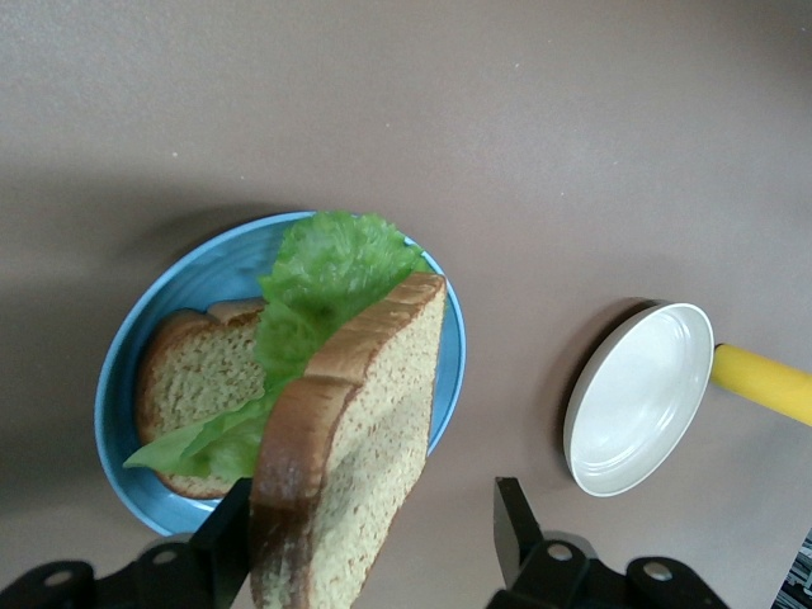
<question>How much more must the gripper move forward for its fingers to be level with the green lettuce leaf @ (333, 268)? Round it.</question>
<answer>8 centimeters</answer>
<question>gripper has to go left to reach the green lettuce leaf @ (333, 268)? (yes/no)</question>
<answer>yes</answer>
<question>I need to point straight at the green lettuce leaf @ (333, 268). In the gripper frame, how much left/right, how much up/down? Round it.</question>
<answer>3 centimeters left / 8 centimeters up</answer>
